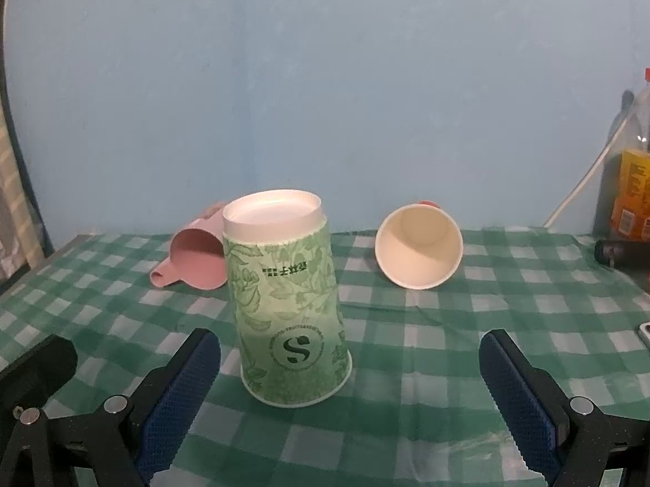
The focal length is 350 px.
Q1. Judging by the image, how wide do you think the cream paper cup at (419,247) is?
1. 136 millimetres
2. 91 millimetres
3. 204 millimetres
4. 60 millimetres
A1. 2

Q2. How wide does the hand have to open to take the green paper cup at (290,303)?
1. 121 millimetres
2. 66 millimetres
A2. 2

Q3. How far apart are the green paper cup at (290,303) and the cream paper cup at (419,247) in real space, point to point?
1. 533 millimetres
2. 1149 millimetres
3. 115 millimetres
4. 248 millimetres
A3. 4

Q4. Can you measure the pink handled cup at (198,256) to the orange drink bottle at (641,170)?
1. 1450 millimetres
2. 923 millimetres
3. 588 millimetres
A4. 3

